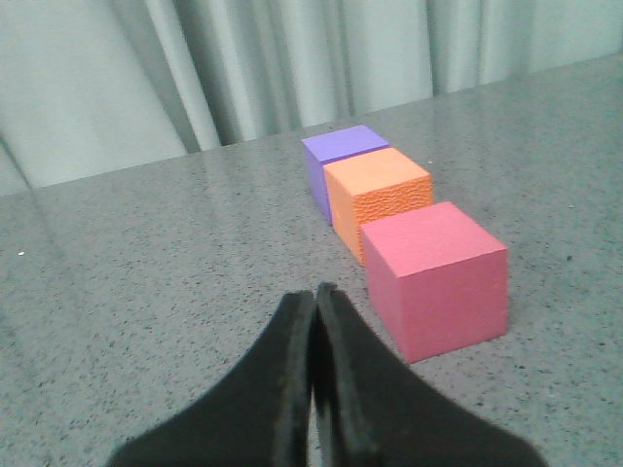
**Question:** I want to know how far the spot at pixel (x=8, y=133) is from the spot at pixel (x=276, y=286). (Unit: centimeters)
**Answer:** 43.9

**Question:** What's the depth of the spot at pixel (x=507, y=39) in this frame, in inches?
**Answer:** 26.2

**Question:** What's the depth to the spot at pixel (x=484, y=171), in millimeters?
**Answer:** 448

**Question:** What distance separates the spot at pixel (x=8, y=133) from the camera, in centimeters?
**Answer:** 57.9

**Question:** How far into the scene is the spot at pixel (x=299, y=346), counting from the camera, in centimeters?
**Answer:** 8.6

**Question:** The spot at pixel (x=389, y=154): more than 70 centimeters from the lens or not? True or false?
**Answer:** false

